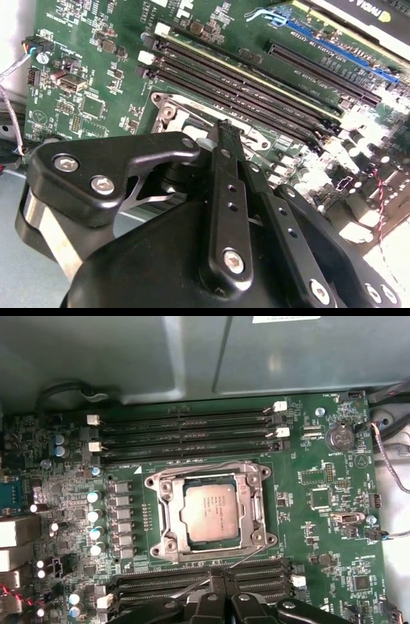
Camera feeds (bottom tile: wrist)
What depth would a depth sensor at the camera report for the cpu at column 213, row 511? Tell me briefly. 19.9 centimeters, roughly.
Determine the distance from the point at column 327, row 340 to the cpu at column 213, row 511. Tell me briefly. Estimated: 13.3 centimeters.
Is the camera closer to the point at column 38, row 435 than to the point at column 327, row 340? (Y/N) N
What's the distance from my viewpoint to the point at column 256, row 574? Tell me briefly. 20.2 centimeters or so.
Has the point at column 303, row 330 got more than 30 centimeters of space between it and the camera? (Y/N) N
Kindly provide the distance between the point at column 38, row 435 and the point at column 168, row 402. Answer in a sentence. My estimate is 10.7 centimeters.
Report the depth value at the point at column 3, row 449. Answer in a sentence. It's about 19.6 centimeters away.
